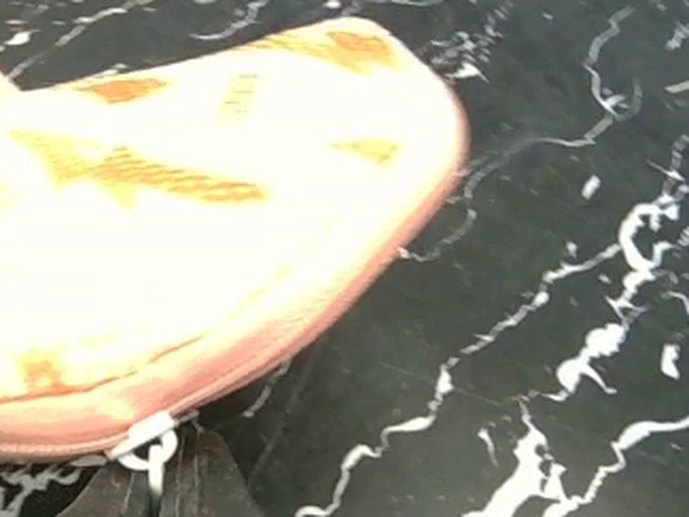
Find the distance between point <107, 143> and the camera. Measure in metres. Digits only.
0.133
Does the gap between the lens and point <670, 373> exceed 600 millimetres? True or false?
false
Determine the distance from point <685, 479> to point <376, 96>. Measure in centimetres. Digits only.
17.1
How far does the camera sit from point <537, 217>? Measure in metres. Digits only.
0.321
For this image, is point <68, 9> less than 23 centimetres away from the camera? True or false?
false
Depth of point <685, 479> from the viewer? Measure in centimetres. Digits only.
26.7
